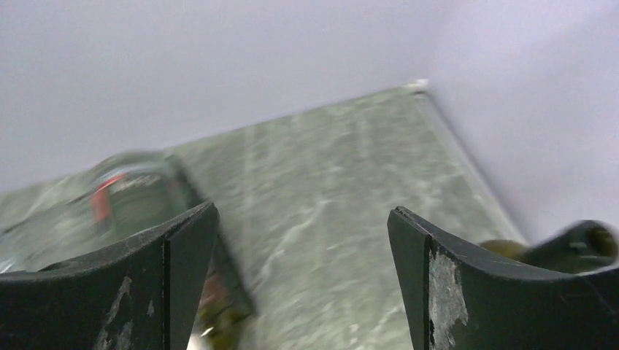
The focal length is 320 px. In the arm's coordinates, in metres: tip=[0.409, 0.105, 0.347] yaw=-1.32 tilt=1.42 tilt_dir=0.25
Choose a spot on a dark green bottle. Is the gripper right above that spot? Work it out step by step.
Dark green bottle: pixel (581, 251)
Spot straight below the gripper: (314, 313)
Gap right in the picture: about 0.170 m
Gap up in the picture: about -0.001 m
Picture right, in the arm's axes = (cos(yaw), sin(yaw)) = (cos(-1.32), sin(-1.32)) = (0.248, -0.969)
Picture up, in the arm's axes = (-sin(yaw), cos(yaw)) = (0.969, 0.248)
Move = gap right * picture right + gap up * picture up = 0.170 * (0.248, -0.969) + (-0.001) * (0.969, 0.248) = (0.041, -0.165) m
New position = tip + move = (0.409, 0.105) + (0.041, -0.165) = (0.450, -0.060) m
Length of the move = sqrt(0.041^2 + (-0.165)^2) = 0.170 m
Lined up (within 0.02 m)? 0.170 >= 0.02, so no
